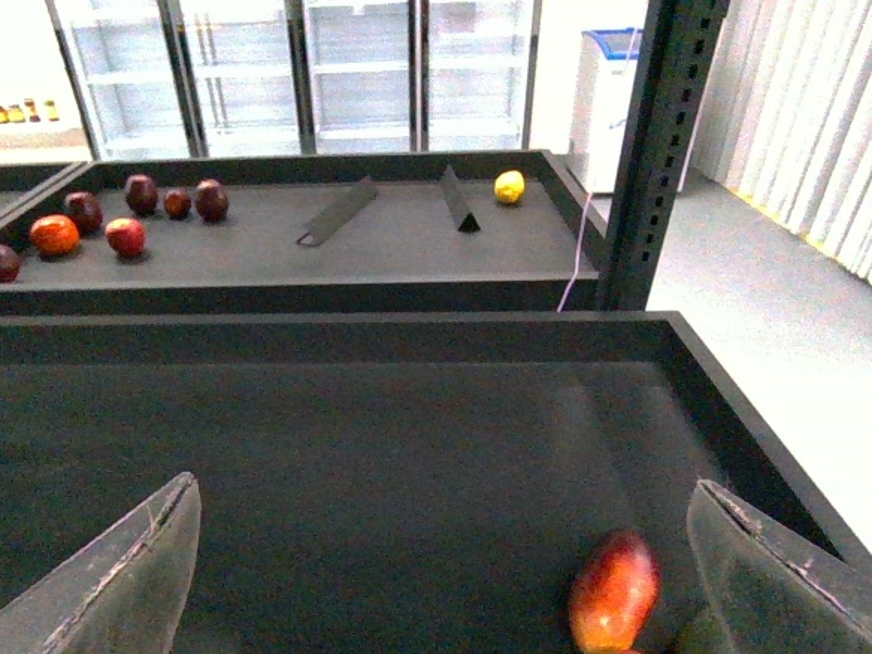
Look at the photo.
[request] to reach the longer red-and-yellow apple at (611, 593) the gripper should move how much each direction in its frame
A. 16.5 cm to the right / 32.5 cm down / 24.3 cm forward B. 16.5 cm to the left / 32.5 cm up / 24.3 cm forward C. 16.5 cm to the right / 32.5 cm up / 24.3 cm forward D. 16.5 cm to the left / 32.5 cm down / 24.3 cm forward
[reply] A. 16.5 cm to the right / 32.5 cm down / 24.3 cm forward
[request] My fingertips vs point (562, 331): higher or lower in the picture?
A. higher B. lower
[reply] B. lower
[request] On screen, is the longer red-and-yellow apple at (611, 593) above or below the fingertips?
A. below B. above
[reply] A. below
